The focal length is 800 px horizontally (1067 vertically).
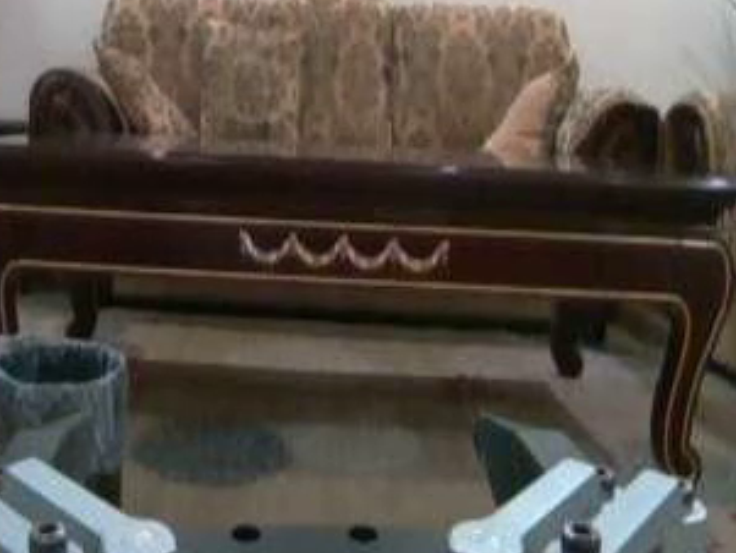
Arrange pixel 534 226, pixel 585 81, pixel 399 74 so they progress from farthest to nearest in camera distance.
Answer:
1. pixel 585 81
2. pixel 399 74
3. pixel 534 226

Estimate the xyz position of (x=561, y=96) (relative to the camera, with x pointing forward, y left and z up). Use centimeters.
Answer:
(299.8, -70.0, 50.5)

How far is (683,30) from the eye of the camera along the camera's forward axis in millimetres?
3726

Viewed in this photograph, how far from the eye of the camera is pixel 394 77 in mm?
3337

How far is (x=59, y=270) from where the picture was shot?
1.616 metres

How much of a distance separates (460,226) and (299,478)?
518mm

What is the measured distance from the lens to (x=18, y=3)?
3.413 meters

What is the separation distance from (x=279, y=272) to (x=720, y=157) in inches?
58.80

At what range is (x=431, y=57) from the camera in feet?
10.909

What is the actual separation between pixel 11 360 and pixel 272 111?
6.539ft

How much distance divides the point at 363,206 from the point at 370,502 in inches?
17.64

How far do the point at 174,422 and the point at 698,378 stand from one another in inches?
45.07

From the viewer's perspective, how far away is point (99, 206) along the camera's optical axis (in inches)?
64.12

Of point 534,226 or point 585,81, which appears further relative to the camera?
point 585,81

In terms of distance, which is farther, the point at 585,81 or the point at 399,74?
the point at 585,81

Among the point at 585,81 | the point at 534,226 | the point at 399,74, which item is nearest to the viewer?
the point at 534,226

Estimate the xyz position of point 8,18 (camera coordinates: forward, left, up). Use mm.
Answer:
(3415, 1662, 899)

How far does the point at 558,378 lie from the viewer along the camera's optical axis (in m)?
2.464

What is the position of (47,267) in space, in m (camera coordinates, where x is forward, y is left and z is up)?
(1.614, 0.680, 0.013)

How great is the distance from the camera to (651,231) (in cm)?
175.2

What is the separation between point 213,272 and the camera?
1.662 m

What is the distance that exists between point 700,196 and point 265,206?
89.4 centimetres
